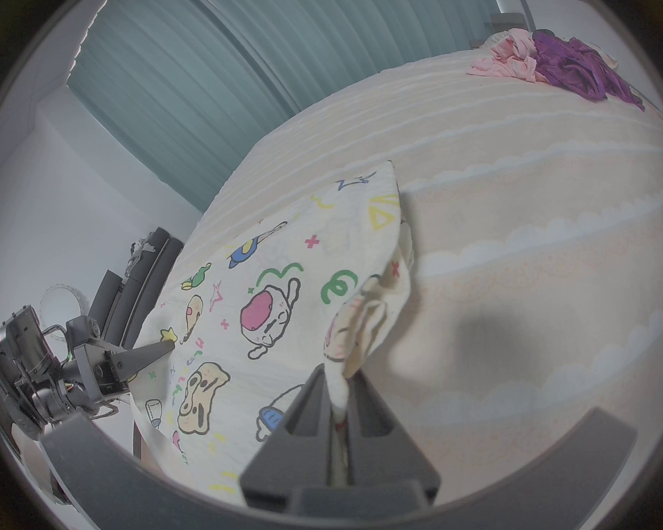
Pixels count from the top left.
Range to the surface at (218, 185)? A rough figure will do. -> about 67 inches
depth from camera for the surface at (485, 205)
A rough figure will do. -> about 4 inches
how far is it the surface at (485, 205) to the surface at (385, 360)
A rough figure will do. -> about 5 inches
